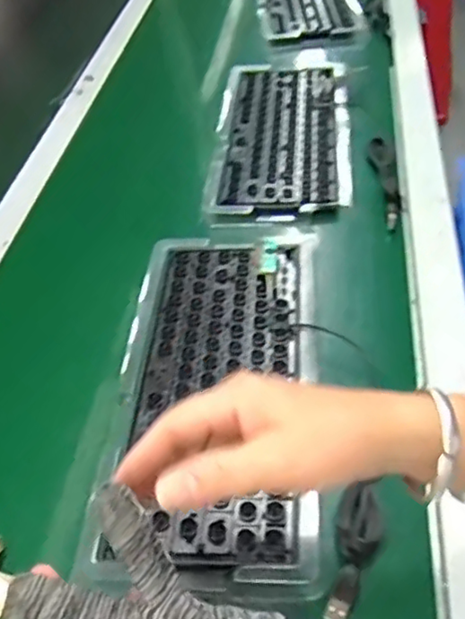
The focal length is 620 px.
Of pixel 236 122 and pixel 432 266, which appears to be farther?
pixel 236 122

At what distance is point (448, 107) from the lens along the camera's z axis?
93.26 inches

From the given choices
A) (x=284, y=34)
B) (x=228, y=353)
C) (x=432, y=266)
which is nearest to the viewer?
(x=228, y=353)

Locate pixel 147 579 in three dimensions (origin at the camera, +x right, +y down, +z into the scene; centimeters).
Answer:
(-3.7, 11.9, 27.5)

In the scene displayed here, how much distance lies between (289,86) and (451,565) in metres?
0.626

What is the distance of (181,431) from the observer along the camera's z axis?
0.306 meters

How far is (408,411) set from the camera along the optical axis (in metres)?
0.296

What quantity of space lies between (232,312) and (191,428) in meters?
0.243

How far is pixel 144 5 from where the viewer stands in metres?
1.201

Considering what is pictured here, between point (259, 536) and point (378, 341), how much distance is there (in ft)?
0.625

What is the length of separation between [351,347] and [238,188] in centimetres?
25.9

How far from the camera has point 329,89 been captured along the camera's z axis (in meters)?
0.806

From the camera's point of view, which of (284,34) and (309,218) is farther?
(284,34)

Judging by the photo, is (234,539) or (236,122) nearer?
(234,539)

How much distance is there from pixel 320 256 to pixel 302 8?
61.0cm

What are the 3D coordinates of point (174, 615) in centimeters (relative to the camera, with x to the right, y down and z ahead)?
(-2.6, 13.6, 27.6)

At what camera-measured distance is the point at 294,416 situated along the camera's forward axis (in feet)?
0.950

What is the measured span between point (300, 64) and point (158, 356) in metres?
0.559

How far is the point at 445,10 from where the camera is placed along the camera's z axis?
83.79 inches

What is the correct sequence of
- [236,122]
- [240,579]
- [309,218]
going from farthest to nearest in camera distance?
[236,122] → [309,218] → [240,579]

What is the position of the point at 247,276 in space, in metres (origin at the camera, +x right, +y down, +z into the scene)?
(0.014, -0.030, 0.570)

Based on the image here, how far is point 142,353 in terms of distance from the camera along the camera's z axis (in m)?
0.517

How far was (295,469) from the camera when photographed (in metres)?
0.282
